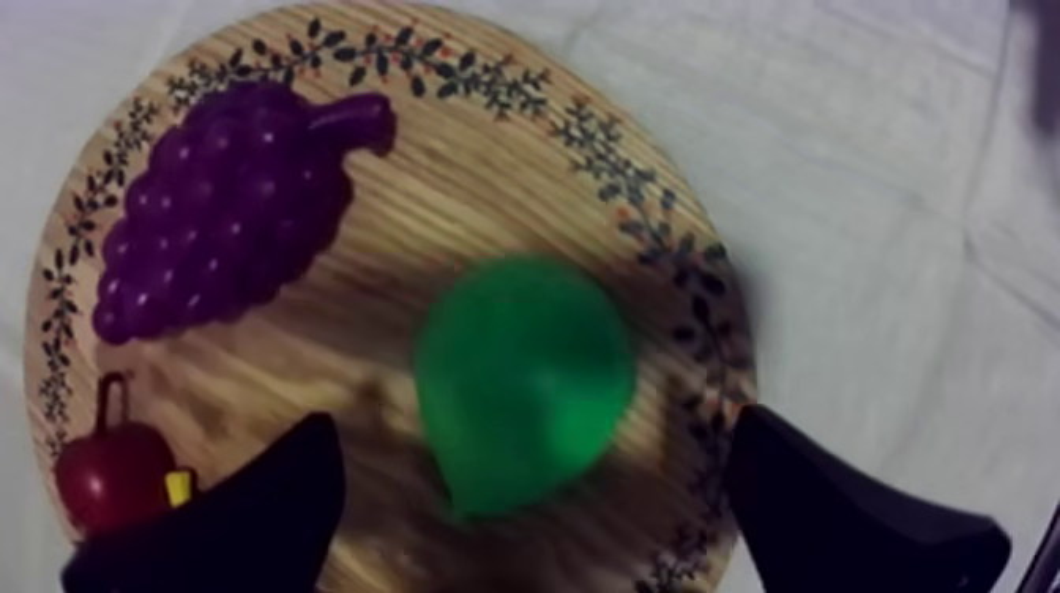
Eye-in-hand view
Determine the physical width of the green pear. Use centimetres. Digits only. 6.6
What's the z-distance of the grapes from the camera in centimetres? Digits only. 17.1
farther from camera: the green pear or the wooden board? wooden board
